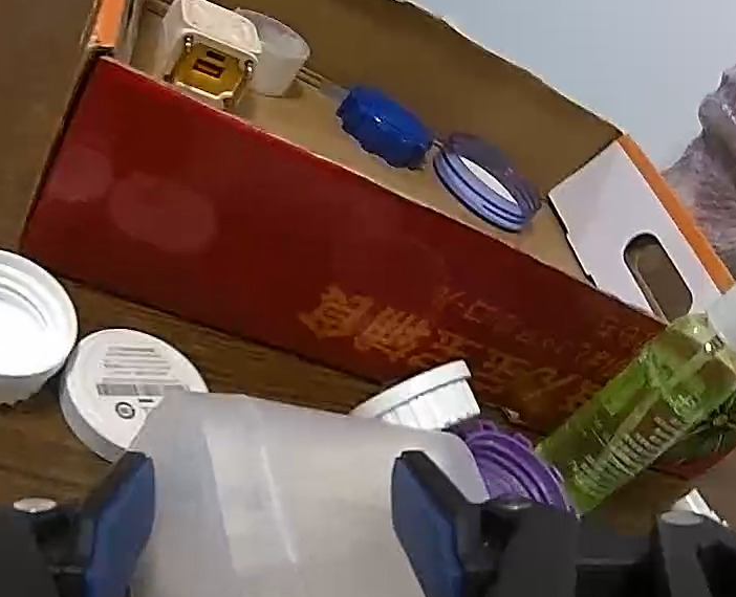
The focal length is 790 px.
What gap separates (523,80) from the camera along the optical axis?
0.452m

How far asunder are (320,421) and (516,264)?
100 mm

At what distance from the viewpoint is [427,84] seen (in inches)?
17.46

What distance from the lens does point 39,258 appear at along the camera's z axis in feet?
0.695

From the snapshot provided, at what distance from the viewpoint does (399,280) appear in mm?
236

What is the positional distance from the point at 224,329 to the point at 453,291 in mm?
72

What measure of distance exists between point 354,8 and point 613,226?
0.661 ft

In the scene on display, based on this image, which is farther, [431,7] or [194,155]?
[431,7]

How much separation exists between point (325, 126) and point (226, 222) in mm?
200

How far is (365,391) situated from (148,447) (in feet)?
0.395

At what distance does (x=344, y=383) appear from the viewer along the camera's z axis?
0.850ft

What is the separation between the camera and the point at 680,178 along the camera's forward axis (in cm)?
69.2

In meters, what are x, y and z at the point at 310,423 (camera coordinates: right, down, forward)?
(-0.012, 0.026, 0.160)

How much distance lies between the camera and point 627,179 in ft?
1.545

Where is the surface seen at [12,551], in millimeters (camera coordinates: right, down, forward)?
(-41, 30, 82)

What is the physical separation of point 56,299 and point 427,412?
105 millimetres

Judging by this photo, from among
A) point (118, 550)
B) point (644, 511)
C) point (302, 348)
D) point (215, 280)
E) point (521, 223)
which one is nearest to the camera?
point (118, 550)

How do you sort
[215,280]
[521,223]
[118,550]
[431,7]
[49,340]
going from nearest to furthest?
[118,550], [49,340], [215,280], [521,223], [431,7]

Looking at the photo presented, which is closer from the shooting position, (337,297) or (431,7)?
(337,297)

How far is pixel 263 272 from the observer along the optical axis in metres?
0.227

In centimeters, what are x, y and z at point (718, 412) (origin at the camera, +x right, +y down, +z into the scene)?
(15.6, 5.0, 32.0)

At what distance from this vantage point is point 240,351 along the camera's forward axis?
0.241 m

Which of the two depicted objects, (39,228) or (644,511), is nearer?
(39,228)
